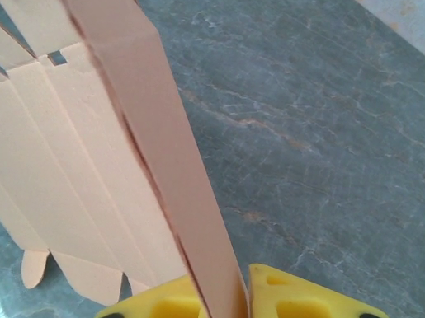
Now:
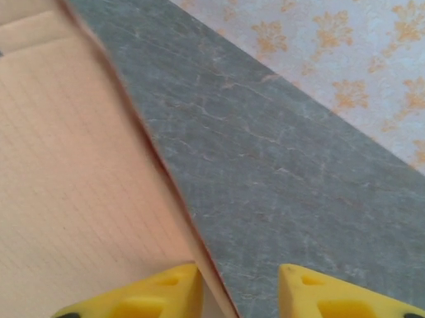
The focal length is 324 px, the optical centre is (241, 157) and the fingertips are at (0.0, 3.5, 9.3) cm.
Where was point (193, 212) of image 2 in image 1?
[326, 199]
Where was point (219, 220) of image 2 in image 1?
[351, 212]
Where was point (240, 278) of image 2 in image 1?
[360, 272]
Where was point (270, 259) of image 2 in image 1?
[395, 266]
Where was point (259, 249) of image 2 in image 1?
[385, 251]
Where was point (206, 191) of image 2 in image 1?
[344, 182]
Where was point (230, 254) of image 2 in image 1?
[354, 246]
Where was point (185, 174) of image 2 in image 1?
[327, 161]
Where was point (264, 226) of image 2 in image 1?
[396, 231]
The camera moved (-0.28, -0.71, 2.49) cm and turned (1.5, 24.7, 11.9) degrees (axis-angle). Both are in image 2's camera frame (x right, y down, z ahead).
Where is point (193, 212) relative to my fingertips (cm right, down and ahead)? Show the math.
Match in image 1: (326, 199)
Lens distortion: small
With the camera's turn undone = (326, 199) rotated by (-1.5, -24.7, -11.9) degrees = (193, 203)
Disparity in y = 203 - 212 = -9 px, too small to triangulate
Depth ~ 32.5 cm
Right of the camera = (x - centre x) * depth / focal length = (193 - 241) * 32.5 / 324 = -4.8 cm
Down from the camera = (y - centre y) * depth / focal length = (212 - 157) * 32.5 / 324 = 5.5 cm
Offset = (right, down, depth) - fingertips = (-4.8, 5.5, 32.5) - (0.0, 3.5, 9.3) = (-4.8, 2.0, 23.2) cm
Is that point where the fingertips would close? no
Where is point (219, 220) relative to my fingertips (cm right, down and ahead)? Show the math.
Match in image 1: (351, 212)
Lens distortion: small
With the camera's turn undone = (351, 212) rotated by (-1.5, -24.7, -11.9) degrees = (218, 209)
Disparity in y = 209 - 220 = -11 px
Pixels from centre = 209 - 157 = 52 px
Depth = (focal length * move down - pixels from centre * move ahead) / disparity = (324 * (-0.71) - 52 * 2.49) / (-11) = (-230.04 - 129.48) / (-11) = -359.52 / (-11) = 32.7 cm
Right of the camera = (x - centre x) * depth / focal length = (219 - 241) * 32.7 / 324 = -2.2 cm
Down from the camera = (y - centre y) * depth / focal length = (220 - 157) * 32.7 / 324 = 6.4 cm
Offset = (right, down, depth) - fingertips = (-2.2, 6.4, 32.7) - (0.0, 3.5, 9.3) = (-2.2, 2.9, 23.4) cm
Is that point where the fingertips would close? no
